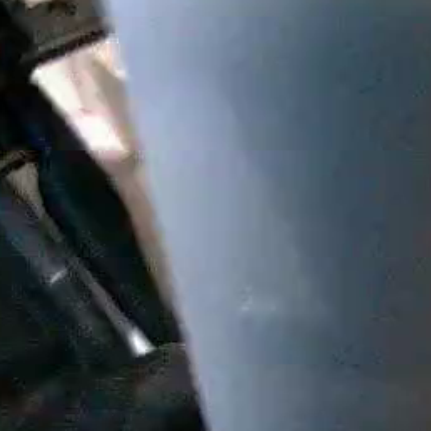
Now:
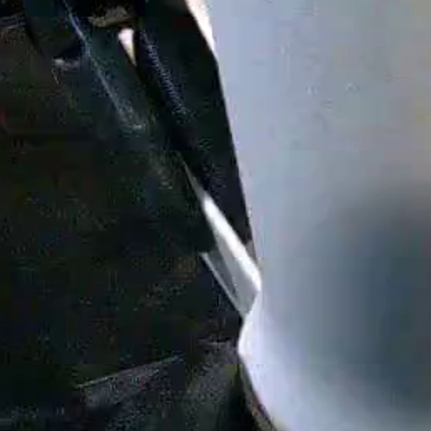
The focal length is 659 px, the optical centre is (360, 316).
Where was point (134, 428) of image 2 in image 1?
on the gripper
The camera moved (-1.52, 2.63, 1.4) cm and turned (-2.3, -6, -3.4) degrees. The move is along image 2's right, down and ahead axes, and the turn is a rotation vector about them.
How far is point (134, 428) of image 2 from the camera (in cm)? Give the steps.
Match in image 1: it moves with the camera, so can't triangulate
Depth by eye: about 8.1 cm
